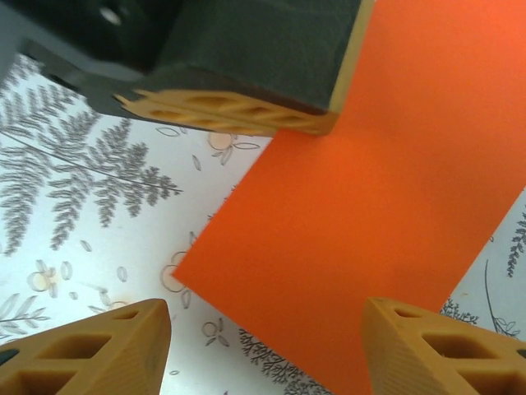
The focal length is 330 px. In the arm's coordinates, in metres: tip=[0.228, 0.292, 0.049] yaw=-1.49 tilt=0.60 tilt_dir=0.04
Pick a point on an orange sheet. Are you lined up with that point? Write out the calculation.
Orange sheet: pixel (382, 207)
Spot straight below the gripper: (264, 302)
Offset right in the image ≈ 0.041 m
Offset up in the image ≈ 0.032 m
Image right, in the arm's axes = (cos(yaw), sin(yaw)) = (cos(-1.49), sin(-1.49)) = (0.081, -0.997)
Image up, in the arm's axes = (-sin(yaw), cos(yaw)) = (0.997, 0.081)
Move = offset right × image right + offset up × image up = 0.041 × (0.081, -0.997) + 0.032 × (0.997, 0.081) = (0.035, -0.038) m
Target = tip + move = (0.228, 0.292) + (0.035, -0.038) = (0.263, 0.254) m
Length of the move = √(0.035² + (-0.038)²) = 0.052 m
Lined up (within 0.02 m)? 0.052 ≥ 0.02, so no
